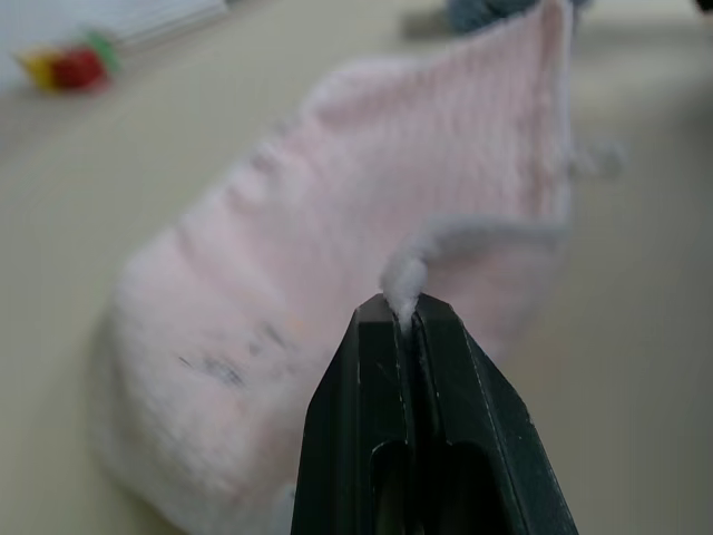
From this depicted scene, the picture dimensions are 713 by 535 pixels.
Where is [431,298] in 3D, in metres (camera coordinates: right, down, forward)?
(0.014, 0.005, 0.082)

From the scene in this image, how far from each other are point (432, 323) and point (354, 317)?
13mm

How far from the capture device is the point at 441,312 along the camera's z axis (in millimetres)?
77

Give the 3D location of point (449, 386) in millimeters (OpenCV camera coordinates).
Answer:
(14, 17, 64)

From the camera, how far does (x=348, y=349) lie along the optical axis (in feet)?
0.232

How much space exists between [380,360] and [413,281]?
23 mm

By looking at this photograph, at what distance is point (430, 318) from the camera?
2.96 inches

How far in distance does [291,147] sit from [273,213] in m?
0.057

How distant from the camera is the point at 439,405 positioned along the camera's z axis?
0.202ft

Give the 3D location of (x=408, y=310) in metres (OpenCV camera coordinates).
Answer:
(0.009, 0.007, 0.079)

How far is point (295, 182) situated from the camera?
0.242 m

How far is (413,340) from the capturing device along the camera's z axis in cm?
7.4

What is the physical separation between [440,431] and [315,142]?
230 mm

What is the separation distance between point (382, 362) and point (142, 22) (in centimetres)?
75.0

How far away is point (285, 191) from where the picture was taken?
238mm

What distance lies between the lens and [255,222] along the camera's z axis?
22.3 centimetres

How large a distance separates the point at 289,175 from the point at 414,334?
0.623 feet

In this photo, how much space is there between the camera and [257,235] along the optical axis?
21.5 centimetres
